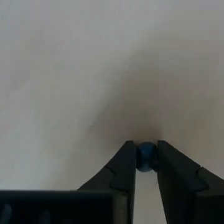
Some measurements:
Find the depth of the surface at (106, 40). -> It's roughly 10.0 cm from the lens.
How much distance lies between the surface at (214, 12) and the surface at (174, 27), point to point? -> approx 2.0 cm
Is the surface at (107, 16) more distant from the camera than 14 cm? True or false? -> false
